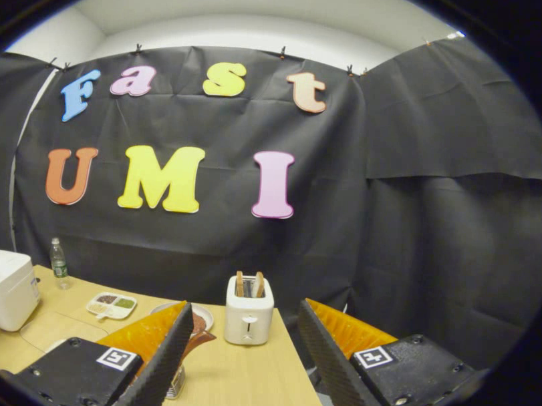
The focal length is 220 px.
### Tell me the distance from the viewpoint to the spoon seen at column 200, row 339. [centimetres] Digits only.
28.4

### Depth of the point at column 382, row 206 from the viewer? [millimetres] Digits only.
802

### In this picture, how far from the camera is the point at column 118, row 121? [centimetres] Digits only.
72.1

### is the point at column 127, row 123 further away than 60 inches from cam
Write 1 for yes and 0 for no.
0

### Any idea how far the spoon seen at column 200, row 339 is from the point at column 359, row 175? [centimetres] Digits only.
91.3

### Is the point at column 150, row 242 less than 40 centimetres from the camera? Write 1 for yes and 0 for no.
0

